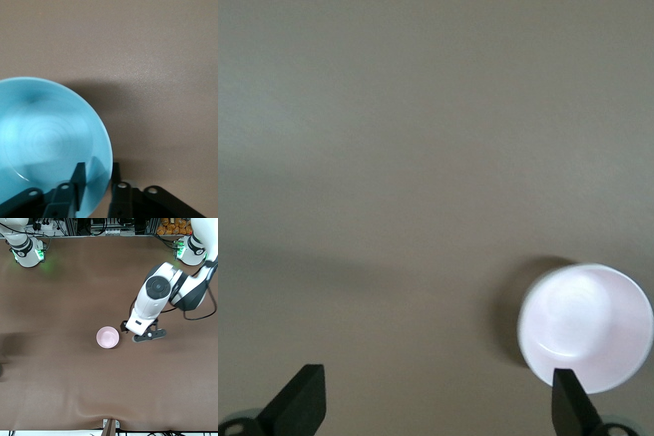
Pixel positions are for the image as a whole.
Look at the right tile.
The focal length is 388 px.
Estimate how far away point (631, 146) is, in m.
0.36
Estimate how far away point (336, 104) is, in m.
0.35
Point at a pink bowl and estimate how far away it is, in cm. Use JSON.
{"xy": [586, 327], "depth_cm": 37.9}
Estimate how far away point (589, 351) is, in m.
0.38
